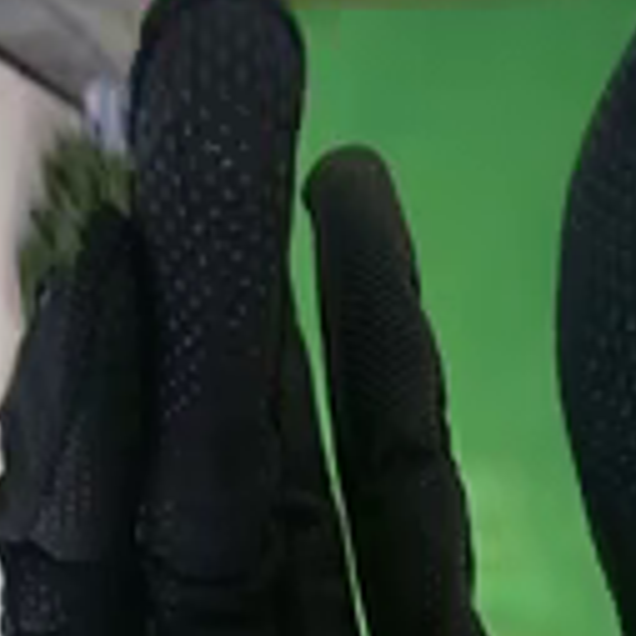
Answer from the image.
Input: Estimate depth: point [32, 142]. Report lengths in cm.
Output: 282.1 centimetres
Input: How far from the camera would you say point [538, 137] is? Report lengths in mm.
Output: 985 millimetres
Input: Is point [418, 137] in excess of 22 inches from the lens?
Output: yes
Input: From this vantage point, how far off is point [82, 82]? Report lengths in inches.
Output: 114.4 inches
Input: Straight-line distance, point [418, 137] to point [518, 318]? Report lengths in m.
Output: 0.246 metres
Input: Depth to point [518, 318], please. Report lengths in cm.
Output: 100.6 centimetres
